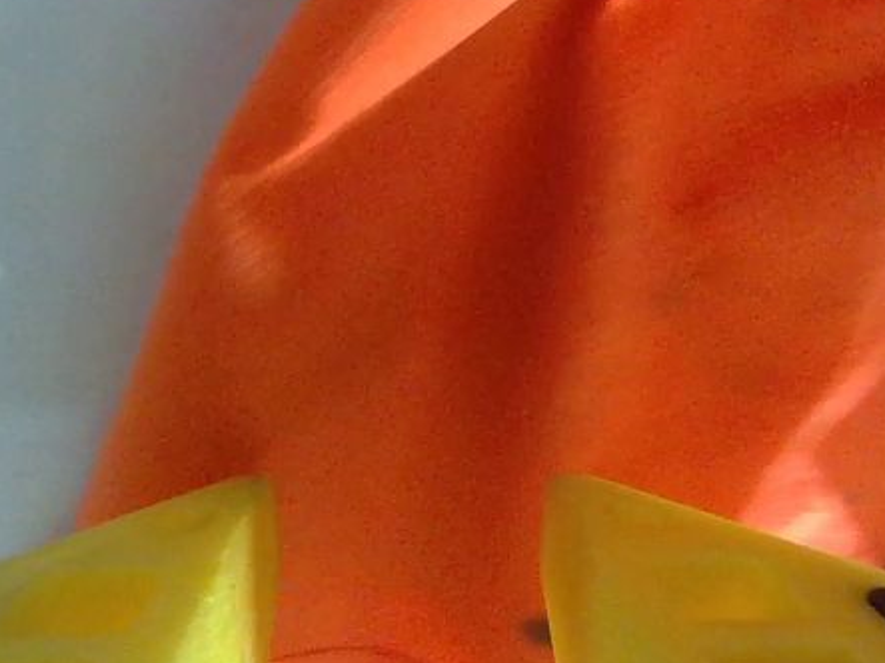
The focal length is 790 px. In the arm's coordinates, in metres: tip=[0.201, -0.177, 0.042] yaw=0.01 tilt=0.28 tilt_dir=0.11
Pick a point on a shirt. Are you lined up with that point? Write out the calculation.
Shirt: at (416, 246)
Spot straight below the gripper: (376, 431)
Offset right in the image ≈ 0.006 m
Offset up in the image ≈ 0.026 m
Image right, in the arm's axes = (cos(yaw), sin(yaw)) = (cos(0.01), sin(0.01)) = (1.000, 0.010)
Image up, in the arm's axes = (-sin(yaw), cos(yaw)) = (-0.010, 1.000)
Move = offset right × image right + offset up × image up = 0.006 × (1.000, 0.010) + 0.026 × (-0.010, 1.000) = (0.006, 0.026) m
New position = tip + move = (0.201, -0.177) + (0.006, 0.026) = (0.207, -0.151) m
Length of the move = √(0.006² + 0.026²) = 0.027 m
Lined up (within 0.02 m)? 0.027 ≥ 0.02, so no
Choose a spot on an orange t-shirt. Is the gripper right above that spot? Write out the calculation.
Orange t-shirt: at (618, 206)
Spot straight below the gripper: (376, 431)
Offset right in the image ≈ 0.032 m
Offset up in the image ≈ 0.031 m
Image right, in the arm's axes = (cos(yaw), sin(yaw)) = (cos(0.01), sin(0.01)) = (1.000, 0.010)
Image up, in the arm's axes = (-sin(yaw), cos(yaw)) = (-0.010, 1.000)
Move = offset right × image right + offset up × image up = 0.032 × (1.000, 0.010) + 0.031 × (-0.010, 1.000) = (0.032, 0.031) m
New position = tip + move = (0.201, -0.177) + (0.032, 0.031) = (0.233, -0.146) m
Length of the move = √(0.032² + 0.031²) = 0.045 m
Lined up (within 0.02 m)? 0.045 ≥ 0.02, so no
